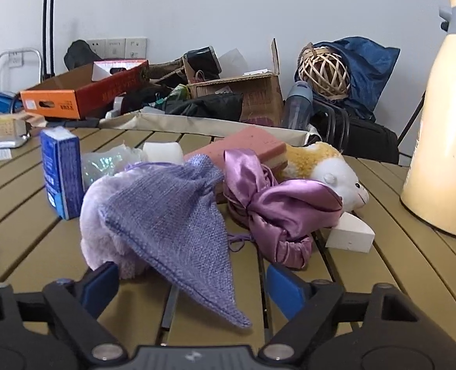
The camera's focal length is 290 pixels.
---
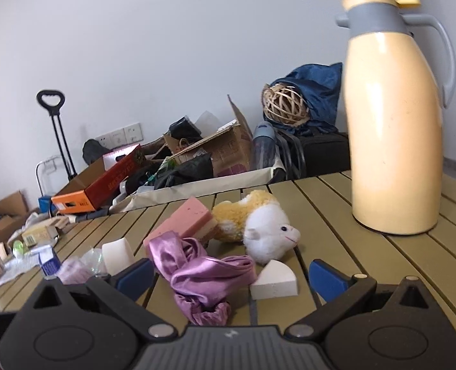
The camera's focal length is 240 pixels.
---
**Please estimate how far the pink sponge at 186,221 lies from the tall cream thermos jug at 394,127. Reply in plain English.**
The distance is about 10.8 in.

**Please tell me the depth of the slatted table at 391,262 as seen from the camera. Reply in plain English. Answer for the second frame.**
Somewhere near 8.0 in.

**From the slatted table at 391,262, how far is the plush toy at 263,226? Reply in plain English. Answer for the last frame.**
6.0 in or so.

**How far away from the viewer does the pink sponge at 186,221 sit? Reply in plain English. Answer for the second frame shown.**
The camera is 11.5 in from the pink sponge at 186,221.

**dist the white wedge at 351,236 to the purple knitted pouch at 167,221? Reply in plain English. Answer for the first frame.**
Somewhere around 6.5 in.

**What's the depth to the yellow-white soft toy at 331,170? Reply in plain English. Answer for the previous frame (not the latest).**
It's 11.7 in away.

